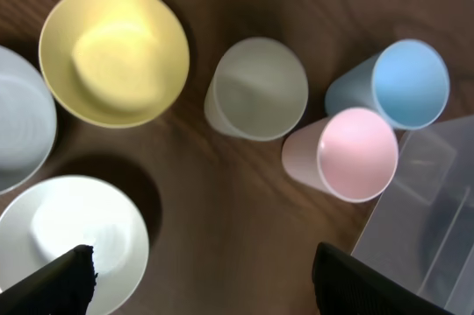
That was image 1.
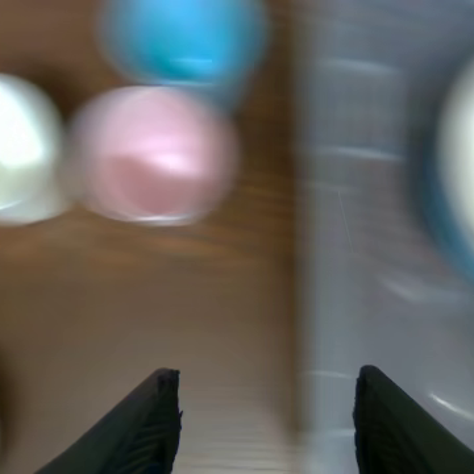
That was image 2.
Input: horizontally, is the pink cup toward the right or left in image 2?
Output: left
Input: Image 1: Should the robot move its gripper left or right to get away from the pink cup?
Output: left
